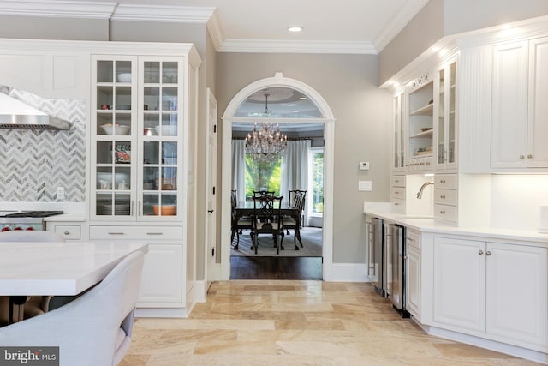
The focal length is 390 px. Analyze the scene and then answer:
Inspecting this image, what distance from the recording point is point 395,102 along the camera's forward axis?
4602 millimetres

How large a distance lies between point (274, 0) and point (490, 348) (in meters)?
3.31

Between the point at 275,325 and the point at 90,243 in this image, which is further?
the point at 275,325

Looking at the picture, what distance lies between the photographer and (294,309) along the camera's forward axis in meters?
3.69

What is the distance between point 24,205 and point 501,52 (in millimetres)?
4465

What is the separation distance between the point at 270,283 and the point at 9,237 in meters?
2.93

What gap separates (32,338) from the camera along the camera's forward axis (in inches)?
51.1

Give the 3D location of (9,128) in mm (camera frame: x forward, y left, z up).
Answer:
(3805, 2568, 533)

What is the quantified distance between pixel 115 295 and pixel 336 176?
11.9 ft

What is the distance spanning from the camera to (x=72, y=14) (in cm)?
364

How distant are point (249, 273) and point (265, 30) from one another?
9.65 feet

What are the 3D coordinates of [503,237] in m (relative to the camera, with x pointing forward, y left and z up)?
(2.71, -1.59, -0.37)

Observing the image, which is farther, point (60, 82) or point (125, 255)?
point (60, 82)

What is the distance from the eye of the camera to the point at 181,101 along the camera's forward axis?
3.39m

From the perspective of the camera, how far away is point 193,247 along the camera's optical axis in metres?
3.69

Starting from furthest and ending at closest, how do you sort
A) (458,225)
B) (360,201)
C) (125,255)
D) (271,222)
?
(271,222), (360,201), (458,225), (125,255)

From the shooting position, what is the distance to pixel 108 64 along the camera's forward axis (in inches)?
133

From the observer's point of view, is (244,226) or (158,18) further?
(244,226)

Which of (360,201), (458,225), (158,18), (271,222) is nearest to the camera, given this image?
(458,225)

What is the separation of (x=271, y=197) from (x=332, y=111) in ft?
7.28

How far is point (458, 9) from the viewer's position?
9.70 ft

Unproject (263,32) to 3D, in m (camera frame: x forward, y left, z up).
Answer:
(4.32, 0.12, 1.66)

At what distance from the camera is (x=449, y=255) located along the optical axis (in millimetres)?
2963
